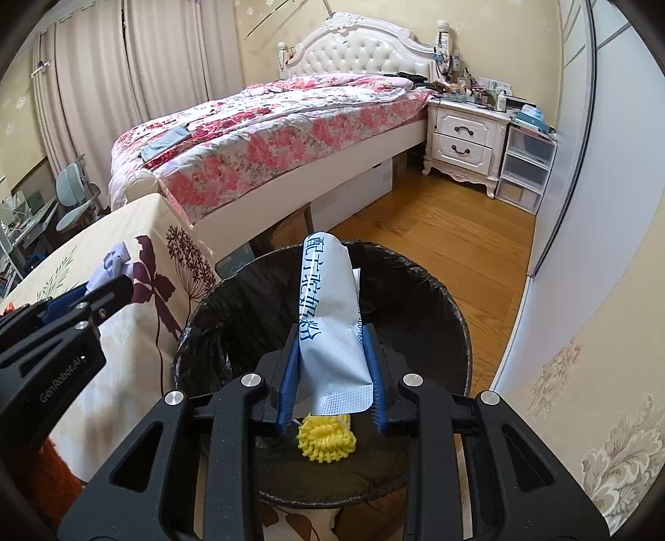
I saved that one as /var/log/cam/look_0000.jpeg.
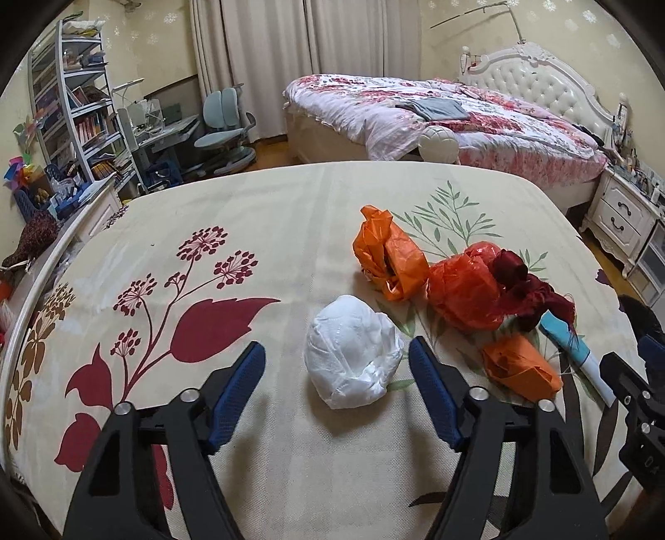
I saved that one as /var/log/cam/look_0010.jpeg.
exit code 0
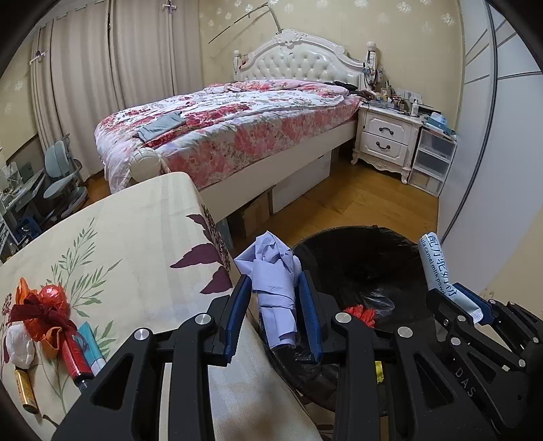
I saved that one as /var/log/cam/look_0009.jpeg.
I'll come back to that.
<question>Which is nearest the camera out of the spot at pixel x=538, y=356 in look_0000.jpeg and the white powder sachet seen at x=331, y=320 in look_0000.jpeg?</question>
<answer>The white powder sachet seen at x=331, y=320 in look_0000.jpeg.</answer>
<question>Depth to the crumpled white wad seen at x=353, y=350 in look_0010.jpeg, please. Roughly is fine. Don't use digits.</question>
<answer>Eleven centimetres.</answer>
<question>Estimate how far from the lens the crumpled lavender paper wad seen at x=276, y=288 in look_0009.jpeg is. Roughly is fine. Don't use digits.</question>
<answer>Ten centimetres.</answer>
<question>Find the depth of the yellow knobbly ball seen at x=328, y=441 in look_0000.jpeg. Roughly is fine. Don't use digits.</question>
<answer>Nineteen centimetres.</answer>
